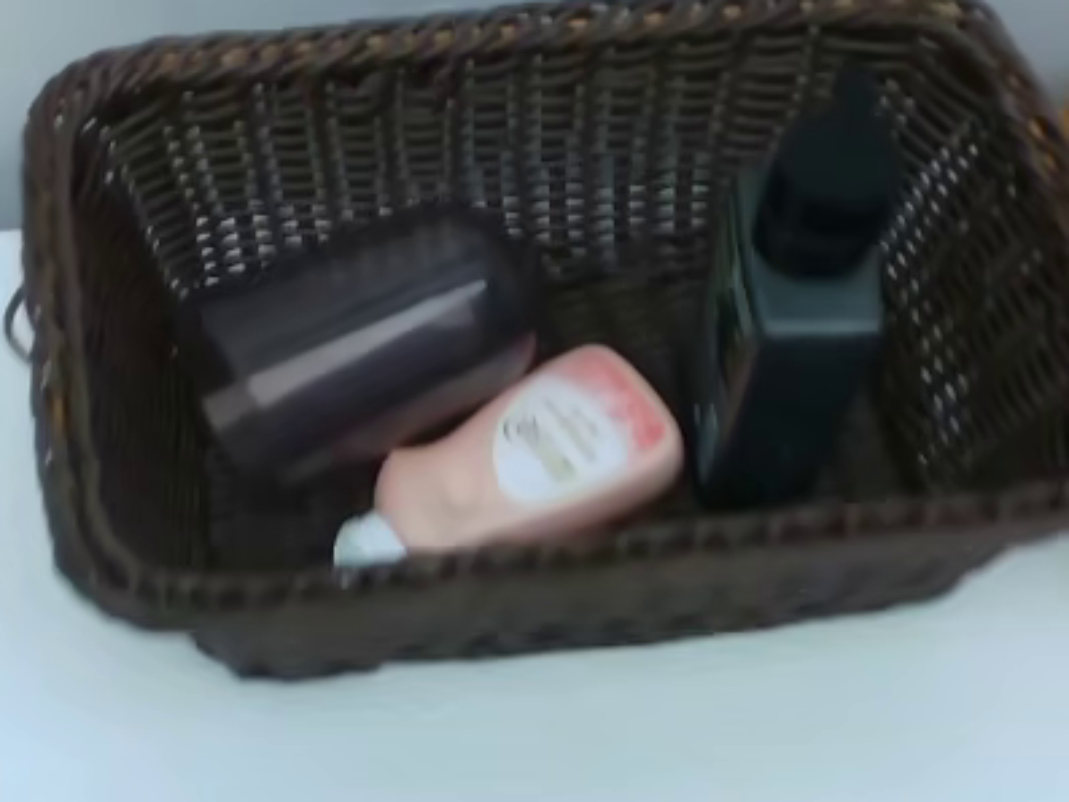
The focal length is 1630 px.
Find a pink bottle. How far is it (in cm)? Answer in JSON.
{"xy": [577, 442], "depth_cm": 49.9}
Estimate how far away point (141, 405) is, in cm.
50.6
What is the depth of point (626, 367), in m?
0.52
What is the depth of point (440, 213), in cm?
51.0
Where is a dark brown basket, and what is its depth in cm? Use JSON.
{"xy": [596, 117], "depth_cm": 52.2}
